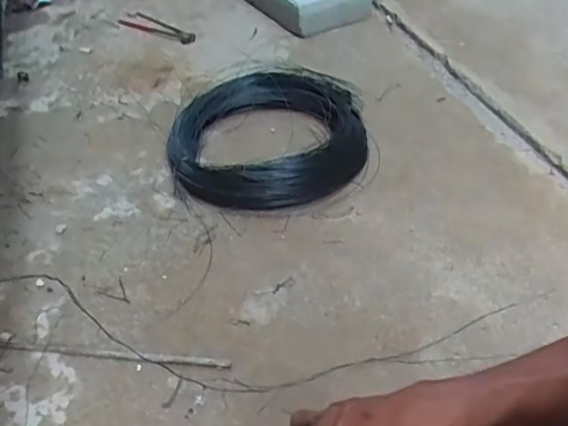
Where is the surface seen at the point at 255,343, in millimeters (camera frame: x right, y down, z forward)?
(-32, 148, 657)

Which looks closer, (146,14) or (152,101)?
(152,101)

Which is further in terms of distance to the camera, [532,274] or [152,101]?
[152,101]

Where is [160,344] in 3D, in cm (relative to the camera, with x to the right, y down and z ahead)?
(-13.9, 14.8, 65.3)

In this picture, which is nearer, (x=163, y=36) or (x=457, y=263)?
(x=457, y=263)

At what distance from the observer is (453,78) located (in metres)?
1.063

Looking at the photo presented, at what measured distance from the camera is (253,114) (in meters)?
0.946

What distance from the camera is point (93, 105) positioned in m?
1.028

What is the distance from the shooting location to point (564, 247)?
28.80 inches

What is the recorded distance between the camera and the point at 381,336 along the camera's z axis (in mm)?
646

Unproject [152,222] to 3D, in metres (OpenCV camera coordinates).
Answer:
(-0.182, 0.013, 0.802)

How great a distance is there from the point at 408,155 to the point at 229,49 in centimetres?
48.5

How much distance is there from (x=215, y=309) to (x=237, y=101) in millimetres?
413

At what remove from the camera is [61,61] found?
113.6cm

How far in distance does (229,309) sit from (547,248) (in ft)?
1.341

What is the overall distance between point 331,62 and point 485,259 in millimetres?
537

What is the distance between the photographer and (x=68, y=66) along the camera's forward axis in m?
1.124

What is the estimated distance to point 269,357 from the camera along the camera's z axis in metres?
0.645

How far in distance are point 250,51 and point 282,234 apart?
0.579 m

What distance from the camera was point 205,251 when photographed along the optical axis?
75.9 cm

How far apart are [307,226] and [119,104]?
0.434 meters

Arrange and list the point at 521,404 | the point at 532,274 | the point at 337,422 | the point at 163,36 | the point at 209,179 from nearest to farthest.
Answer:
the point at 521,404, the point at 337,422, the point at 532,274, the point at 209,179, the point at 163,36

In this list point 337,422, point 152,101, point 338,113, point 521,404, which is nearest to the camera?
point 521,404
